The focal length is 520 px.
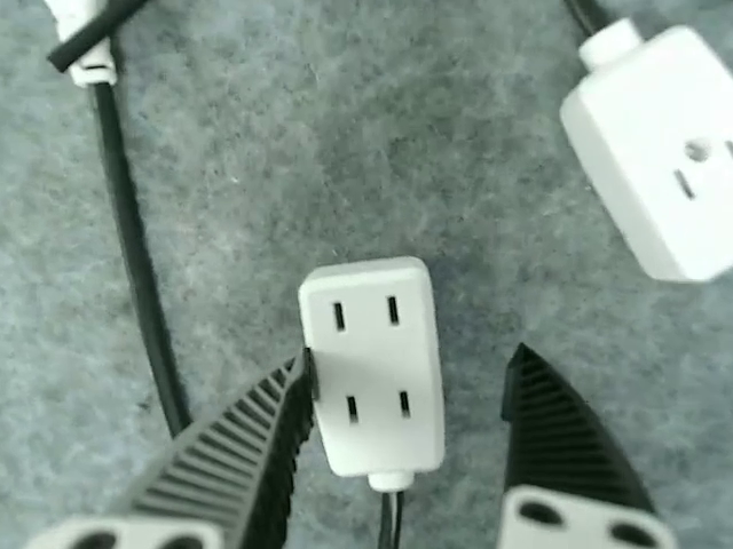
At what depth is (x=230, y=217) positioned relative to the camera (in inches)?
5.13

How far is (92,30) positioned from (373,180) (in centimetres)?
7.1

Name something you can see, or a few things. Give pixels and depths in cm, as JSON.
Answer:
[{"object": "white four-slot socket", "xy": [371, 366], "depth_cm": 11.3}]

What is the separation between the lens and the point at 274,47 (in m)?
0.124

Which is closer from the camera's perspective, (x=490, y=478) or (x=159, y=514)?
(x=159, y=514)

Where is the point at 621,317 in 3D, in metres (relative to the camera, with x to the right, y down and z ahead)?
(0.065, 0.011, 0.132)

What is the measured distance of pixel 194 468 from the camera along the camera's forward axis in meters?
0.083

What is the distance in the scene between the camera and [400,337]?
11.2cm

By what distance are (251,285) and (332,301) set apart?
0.030 metres

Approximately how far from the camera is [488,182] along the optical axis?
12.8cm

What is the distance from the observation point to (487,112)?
12.5 centimetres

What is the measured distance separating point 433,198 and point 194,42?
0.069 metres

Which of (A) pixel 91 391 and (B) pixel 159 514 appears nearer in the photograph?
(B) pixel 159 514

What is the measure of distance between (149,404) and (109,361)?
0.050 feet

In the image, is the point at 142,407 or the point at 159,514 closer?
the point at 159,514

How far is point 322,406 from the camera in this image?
0.116 meters

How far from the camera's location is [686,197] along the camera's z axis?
0.107 m

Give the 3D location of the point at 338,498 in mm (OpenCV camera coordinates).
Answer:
(-7, 61, 141)
